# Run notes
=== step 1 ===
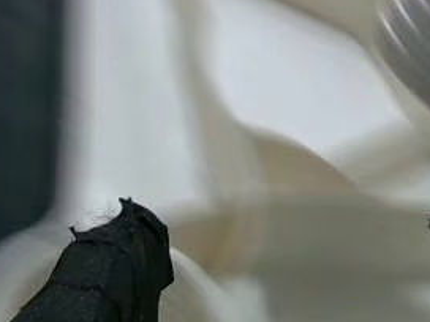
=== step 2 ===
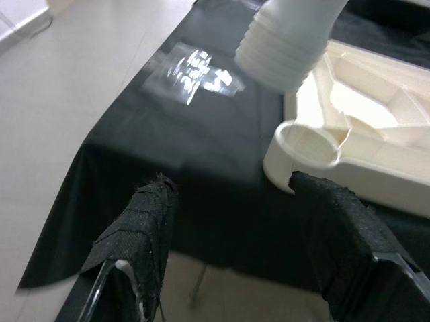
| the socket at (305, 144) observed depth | 0.279 metres |
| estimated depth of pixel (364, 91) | 0.476 metres |
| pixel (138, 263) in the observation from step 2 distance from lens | 0.063 metres |
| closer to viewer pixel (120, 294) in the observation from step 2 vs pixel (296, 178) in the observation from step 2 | Pixel (120, 294) in the observation from step 2 |
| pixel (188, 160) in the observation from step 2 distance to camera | 0.303 metres |
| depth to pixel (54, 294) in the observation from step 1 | 0.076 metres |
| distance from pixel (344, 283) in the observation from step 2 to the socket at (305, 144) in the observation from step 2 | 0.222 metres |
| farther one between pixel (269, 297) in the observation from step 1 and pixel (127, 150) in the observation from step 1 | Pixel (127, 150) in the observation from step 1 |
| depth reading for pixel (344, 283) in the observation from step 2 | 0.069 metres |
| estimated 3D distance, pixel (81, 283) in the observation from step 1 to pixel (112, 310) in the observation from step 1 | 0.006 metres |
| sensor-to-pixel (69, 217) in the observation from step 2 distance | 0.314 metres |
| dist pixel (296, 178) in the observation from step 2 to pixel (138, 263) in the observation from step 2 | 0.062 metres |
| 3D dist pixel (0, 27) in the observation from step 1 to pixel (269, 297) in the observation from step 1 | 0.160 metres |
